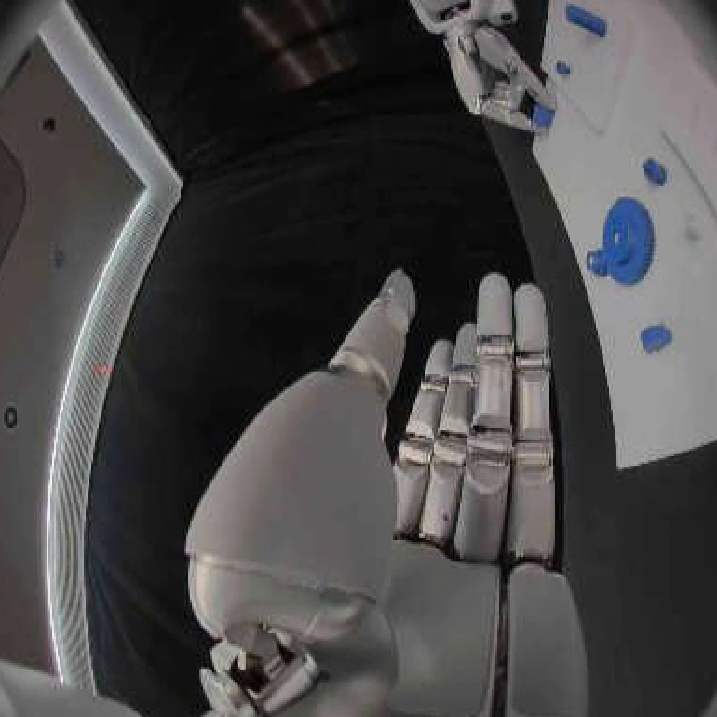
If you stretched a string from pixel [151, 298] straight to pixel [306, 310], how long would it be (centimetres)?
approx. 90.8 cm
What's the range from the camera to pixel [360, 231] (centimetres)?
approx. 82.9 cm
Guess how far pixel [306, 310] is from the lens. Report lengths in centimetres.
approx. 77.9 cm
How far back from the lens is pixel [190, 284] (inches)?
approx. 38.5 in
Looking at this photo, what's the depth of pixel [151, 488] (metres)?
approx. 0.687 m
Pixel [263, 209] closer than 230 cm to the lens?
yes
